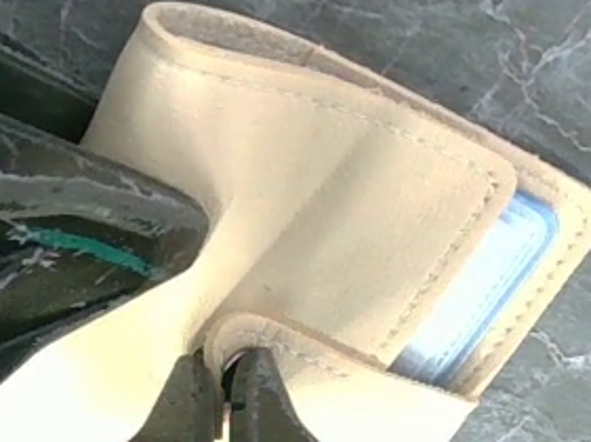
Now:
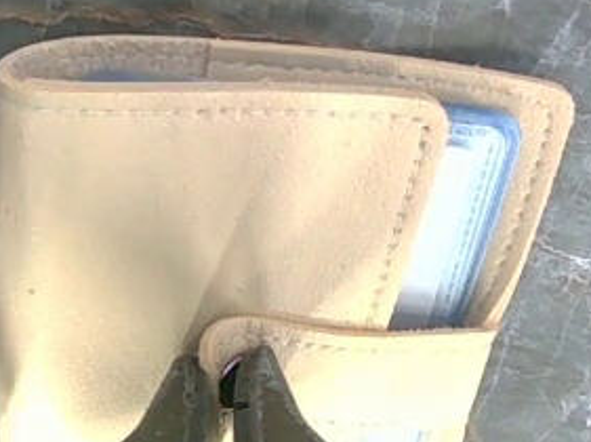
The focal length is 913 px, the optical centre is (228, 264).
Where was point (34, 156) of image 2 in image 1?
moved
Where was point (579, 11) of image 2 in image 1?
out of view
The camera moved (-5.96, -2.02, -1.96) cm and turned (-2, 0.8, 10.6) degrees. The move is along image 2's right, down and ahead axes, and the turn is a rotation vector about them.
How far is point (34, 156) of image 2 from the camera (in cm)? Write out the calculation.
Match in image 1: it moved, so can't triangulate
Depth ≈ 12.5 cm
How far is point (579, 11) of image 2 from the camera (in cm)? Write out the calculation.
Match in image 1: out of view, so can't triangulate
Depth ≈ 14.4 cm
